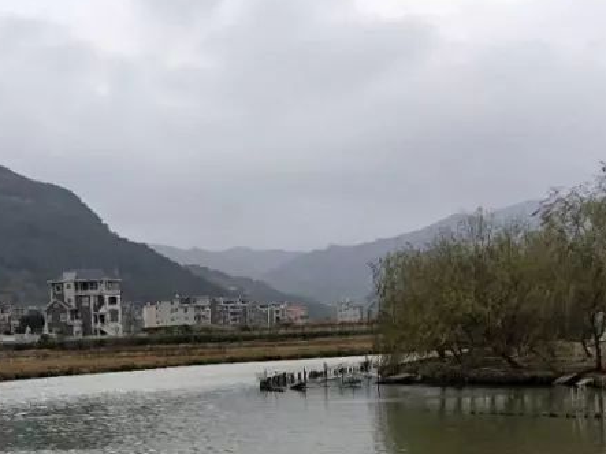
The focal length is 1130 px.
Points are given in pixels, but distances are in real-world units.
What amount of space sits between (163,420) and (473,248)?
1865cm

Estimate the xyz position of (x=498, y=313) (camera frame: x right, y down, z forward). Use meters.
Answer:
(7.46, 3.40, 44.12)

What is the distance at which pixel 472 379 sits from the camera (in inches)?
1808

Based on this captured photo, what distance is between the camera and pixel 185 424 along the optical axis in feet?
106

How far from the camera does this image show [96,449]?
2639 centimetres

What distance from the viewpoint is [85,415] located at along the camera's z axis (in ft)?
120

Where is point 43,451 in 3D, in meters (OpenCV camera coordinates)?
(-6.19, 5.36, 26.13)

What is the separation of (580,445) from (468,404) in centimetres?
1252

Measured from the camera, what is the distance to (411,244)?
53.5 meters

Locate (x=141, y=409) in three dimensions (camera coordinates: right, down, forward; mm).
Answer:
(-5565, 6309, 38264)

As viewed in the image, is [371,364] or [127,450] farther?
[371,364]

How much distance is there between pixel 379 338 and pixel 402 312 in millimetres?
3647

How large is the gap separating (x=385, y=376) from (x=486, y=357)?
472 centimetres

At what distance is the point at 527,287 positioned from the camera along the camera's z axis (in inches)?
1701

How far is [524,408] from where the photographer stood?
34.5 m

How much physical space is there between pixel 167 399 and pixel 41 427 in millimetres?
10288

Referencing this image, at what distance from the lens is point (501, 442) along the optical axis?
25.8 m

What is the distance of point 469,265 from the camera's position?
45.6 metres

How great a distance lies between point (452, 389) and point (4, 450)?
73.2 ft
